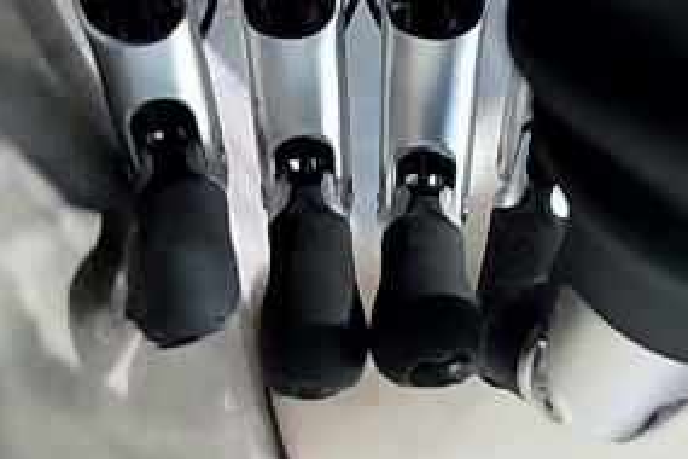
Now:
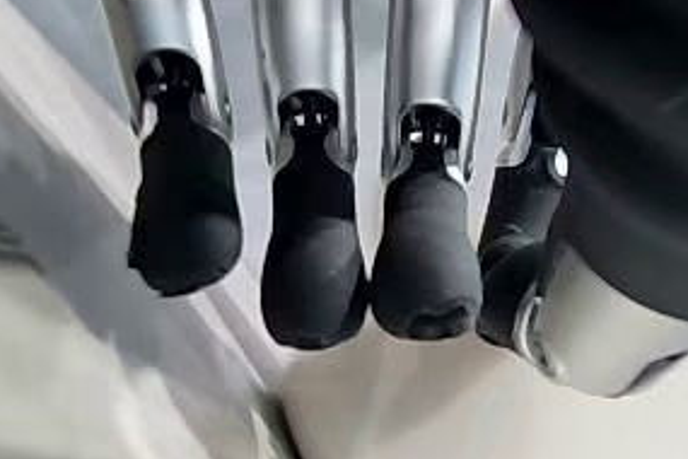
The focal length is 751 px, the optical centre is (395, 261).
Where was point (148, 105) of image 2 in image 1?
moved
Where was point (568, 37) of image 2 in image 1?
on the gripper
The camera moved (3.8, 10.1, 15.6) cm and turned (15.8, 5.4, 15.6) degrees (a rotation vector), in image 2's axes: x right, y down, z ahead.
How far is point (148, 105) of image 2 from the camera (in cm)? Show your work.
Same point in image 1: it moved, so can't triangulate
Estimated depth ≈ 13.8 cm
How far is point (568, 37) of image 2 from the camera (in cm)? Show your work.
Same point in image 1: it moves with the camera, so can't triangulate
Estimated depth ≈ 6.8 cm
